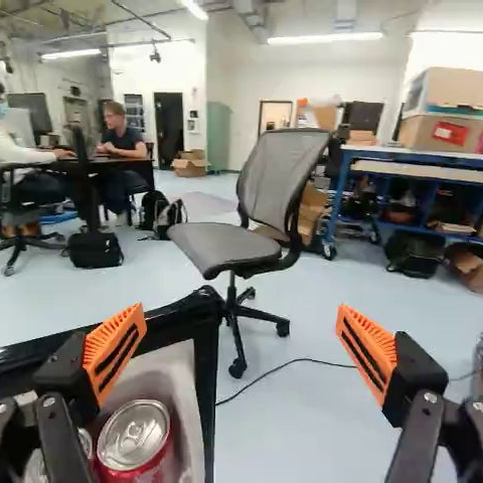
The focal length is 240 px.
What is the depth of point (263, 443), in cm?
83.9
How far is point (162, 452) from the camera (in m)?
0.191
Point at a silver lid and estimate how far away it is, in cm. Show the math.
Pixel: (134, 433)
Endpoints: (113, 414), (154, 455)
Size in the image = √((154 − 113)² + (455 − 414)²) = 58 px
Actual size ≈ 4.9 cm
Depth = focal length × actual size / size in the image = 240 × 4.9 / 58 = 20.3 cm
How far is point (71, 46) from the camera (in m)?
5.770
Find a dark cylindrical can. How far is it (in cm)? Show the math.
Pixel: (136, 453)
Endpoints: (98, 441), (171, 441)
Size in the image = 171 − 98 = 73 px
Actual size ≈ 5.7 cm
Depth = focal length × actual size / size in the image = 240 × 5.7 / 73 = 18.7 cm
